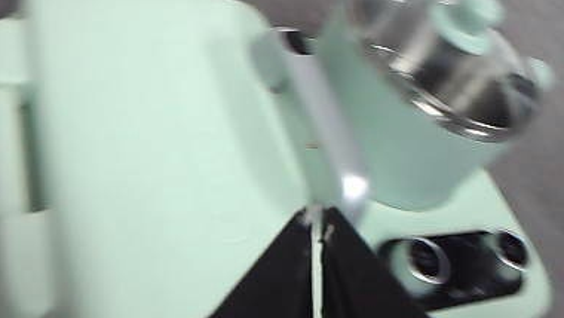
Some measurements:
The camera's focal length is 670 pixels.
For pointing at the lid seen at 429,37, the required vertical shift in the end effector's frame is down.
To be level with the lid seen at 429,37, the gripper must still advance 32.7 cm.
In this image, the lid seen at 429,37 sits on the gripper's right.
